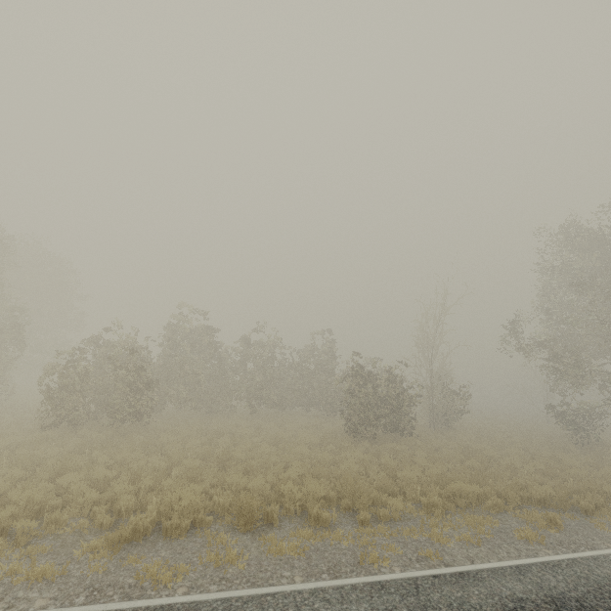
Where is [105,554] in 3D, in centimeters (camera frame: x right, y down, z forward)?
(-377, 470, 584)

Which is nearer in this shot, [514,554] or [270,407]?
[514,554]

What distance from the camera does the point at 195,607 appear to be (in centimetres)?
458

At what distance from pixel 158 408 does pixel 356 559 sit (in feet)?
55.0

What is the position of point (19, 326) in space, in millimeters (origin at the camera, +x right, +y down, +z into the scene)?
(-17759, 1347, 19220)

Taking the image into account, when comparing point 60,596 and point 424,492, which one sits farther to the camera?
point 424,492

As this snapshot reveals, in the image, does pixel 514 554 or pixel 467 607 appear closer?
pixel 467 607

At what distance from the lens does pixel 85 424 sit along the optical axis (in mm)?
15650

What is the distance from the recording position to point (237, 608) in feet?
15.1

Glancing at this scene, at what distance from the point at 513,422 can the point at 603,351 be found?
474 inches

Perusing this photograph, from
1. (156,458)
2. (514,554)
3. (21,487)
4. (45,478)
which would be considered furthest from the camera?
(156,458)

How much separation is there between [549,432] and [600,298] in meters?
14.6

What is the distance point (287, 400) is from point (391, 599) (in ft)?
65.6

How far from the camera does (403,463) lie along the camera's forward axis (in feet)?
41.3

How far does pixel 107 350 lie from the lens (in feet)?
59.2

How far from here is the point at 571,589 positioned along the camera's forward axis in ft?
18.3

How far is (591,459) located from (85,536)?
828 inches

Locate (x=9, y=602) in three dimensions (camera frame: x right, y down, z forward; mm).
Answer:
(-4395, 4423, 4602)

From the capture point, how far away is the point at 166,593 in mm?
4992

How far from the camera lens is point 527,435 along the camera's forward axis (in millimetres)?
22287

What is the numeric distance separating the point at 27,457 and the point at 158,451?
14.2 ft

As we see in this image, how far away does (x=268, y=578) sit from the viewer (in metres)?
5.59

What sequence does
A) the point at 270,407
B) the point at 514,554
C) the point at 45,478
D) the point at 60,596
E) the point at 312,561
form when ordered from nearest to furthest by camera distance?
the point at 60,596 < the point at 312,561 < the point at 514,554 < the point at 45,478 < the point at 270,407
